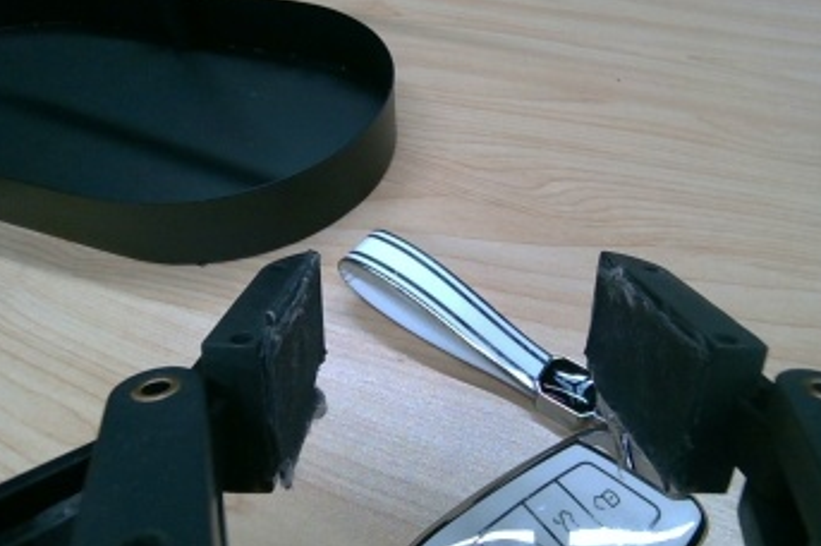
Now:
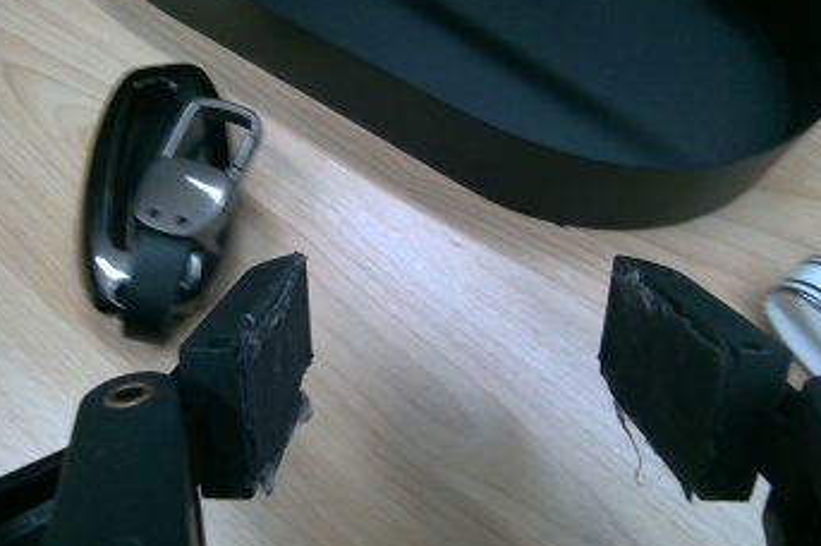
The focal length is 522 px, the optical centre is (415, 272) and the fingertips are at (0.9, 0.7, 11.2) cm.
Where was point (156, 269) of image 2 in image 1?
out of view
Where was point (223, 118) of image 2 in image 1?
out of view
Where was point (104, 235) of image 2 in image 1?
out of view
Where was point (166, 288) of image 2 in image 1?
out of view
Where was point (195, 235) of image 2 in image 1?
out of view
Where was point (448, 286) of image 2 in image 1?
[97, 334]
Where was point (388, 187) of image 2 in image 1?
[53, 272]
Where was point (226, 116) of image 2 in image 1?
out of view
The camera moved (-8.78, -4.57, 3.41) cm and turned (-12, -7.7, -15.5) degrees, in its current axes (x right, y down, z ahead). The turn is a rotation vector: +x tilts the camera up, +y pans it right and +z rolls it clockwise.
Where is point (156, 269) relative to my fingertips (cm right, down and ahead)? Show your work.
In image 1: out of view, so can't triangulate
Estimated depth ~ 12.2 cm
Right of the camera = (x - centre x) * depth / focal length = (156 - 415) * 12.2 / 522 = -6.1 cm
Down from the camera = (y - centre y) * depth / focal length = (269 - 272) * 12.2 / 522 = -0.1 cm
From the fingertips = (right, down, depth) - fingertips = (-6.1, -0.1, 12.2) - (0.9, 0.7, 11.2) = (-7.0, -0.8, 1.0) cm
Is that point where the fingertips would close? no
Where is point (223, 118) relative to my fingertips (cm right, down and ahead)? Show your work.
In image 1: out of view, so can't triangulate
Estimated depth ~ 14.4 cm
Right of the camera = (x - centre x) * depth / focal length = (223 - 415) * 14.4 / 522 = -5.3 cm
Down from the camera = (y - centre y) * depth / focal length = (118 - 272) * 14.4 / 522 = -4.2 cm
From the fingertips = (right, down, depth) - fingertips = (-5.3, -4.2, 14.4) - (0.9, 0.7, 11.2) = (-6.2, -4.9, 3.2) cm
Is that point where the fingertips would close? no
